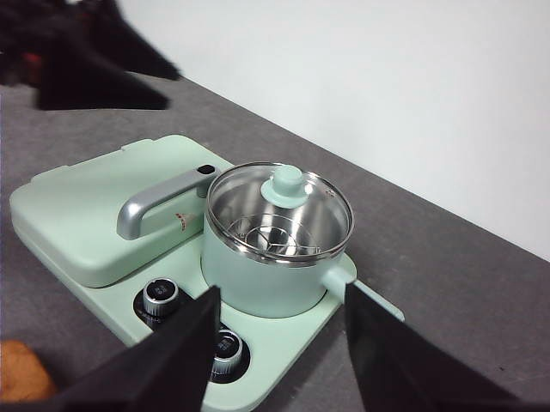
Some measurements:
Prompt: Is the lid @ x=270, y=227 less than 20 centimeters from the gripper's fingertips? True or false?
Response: False.

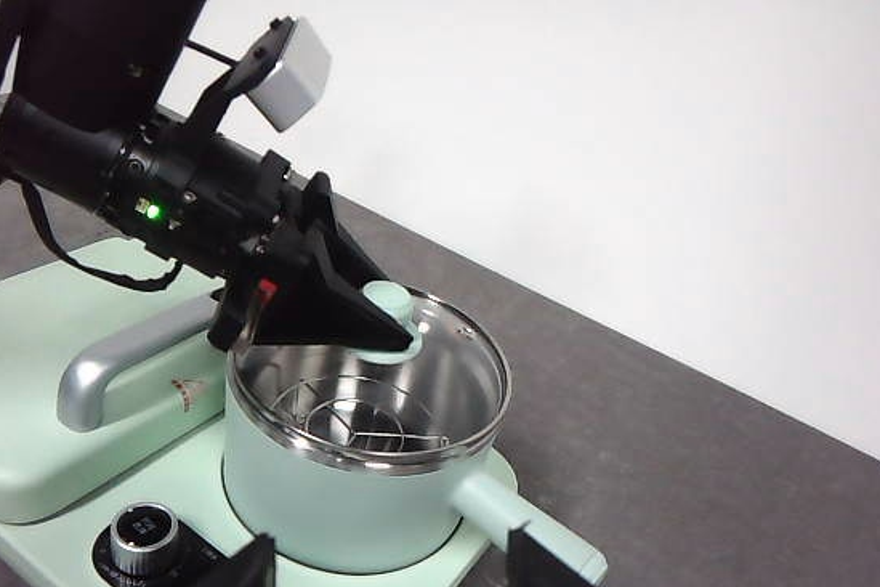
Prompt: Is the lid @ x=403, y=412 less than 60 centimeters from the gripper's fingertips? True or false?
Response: True.

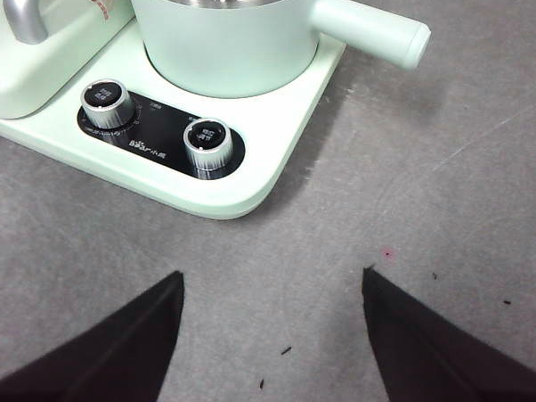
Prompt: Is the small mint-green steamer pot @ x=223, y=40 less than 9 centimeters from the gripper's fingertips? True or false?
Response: False.

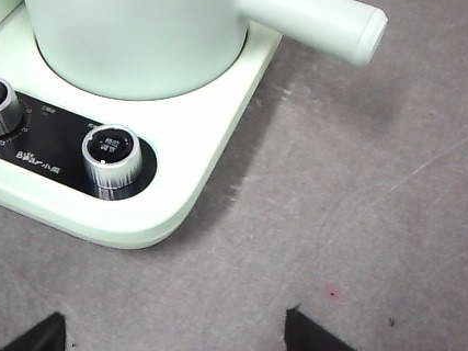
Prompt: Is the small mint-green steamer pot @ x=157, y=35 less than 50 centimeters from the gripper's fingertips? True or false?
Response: True.

